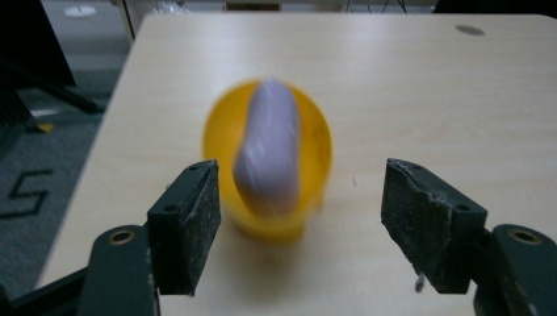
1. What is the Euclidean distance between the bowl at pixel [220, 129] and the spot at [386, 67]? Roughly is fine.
roughly 281 millimeters
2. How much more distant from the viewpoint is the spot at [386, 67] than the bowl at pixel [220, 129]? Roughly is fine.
It's 186 millimeters deeper.
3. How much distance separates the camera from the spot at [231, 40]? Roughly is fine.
404 millimeters, roughly.
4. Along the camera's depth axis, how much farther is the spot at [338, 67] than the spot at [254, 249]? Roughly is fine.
That's about 187 millimeters.
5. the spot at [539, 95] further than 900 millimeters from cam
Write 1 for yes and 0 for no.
0
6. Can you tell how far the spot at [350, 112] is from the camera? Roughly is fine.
The spot at [350, 112] sits about 297 millimeters away.
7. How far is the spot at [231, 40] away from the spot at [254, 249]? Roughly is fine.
It's about 321 millimeters.
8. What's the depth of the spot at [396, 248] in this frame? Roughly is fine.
Close to 189 millimeters.
